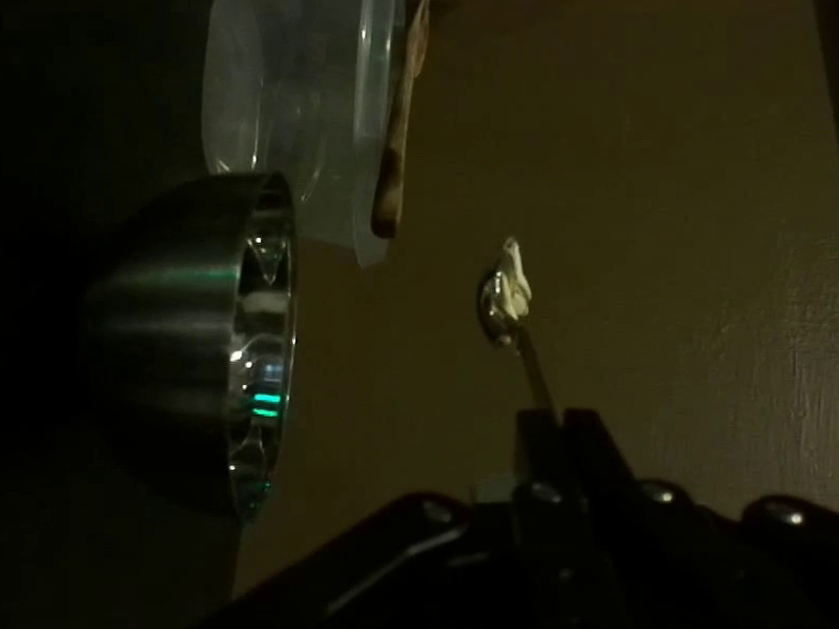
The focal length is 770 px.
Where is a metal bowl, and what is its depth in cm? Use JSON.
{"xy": [189, 299], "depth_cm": 22.3}
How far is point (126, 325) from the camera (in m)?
0.228
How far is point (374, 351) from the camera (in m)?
0.623
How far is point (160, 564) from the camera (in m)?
0.376
